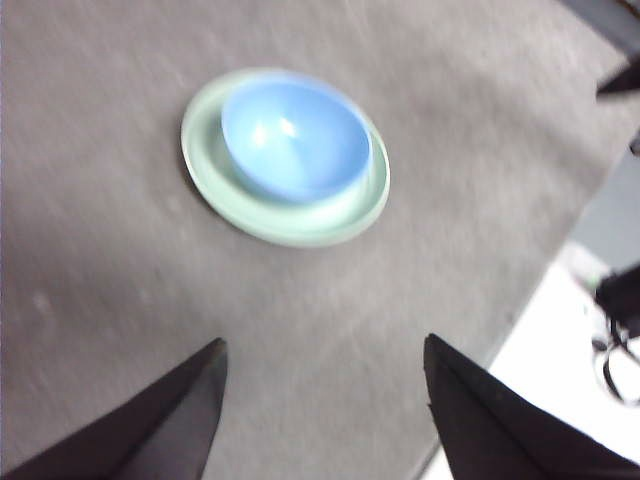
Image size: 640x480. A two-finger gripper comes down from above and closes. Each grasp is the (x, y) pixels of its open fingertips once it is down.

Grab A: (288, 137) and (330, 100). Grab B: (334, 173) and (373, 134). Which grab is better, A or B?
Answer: A

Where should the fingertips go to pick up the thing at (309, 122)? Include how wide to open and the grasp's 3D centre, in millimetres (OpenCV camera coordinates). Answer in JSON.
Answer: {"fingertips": [[291, 156], [367, 187]], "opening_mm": 80, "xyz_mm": [2, -66, 438]}

